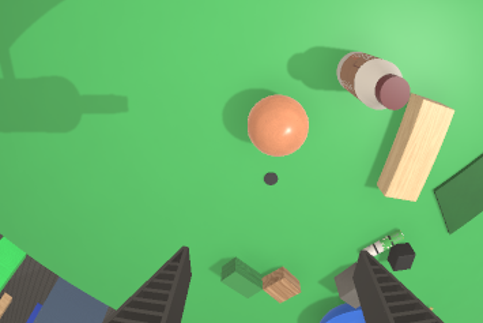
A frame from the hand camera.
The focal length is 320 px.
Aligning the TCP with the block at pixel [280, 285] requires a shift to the right.
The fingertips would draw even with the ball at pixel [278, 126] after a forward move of 0.196 m.
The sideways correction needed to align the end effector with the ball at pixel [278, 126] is 0.012 m right.
